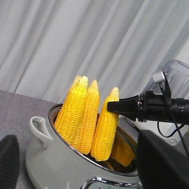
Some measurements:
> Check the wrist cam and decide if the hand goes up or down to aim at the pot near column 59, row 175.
Down from the camera's view.
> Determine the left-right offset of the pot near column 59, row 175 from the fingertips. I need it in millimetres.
27 mm to the left, more or less.
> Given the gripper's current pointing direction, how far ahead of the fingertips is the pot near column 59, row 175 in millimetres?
Looks like 236 mm.
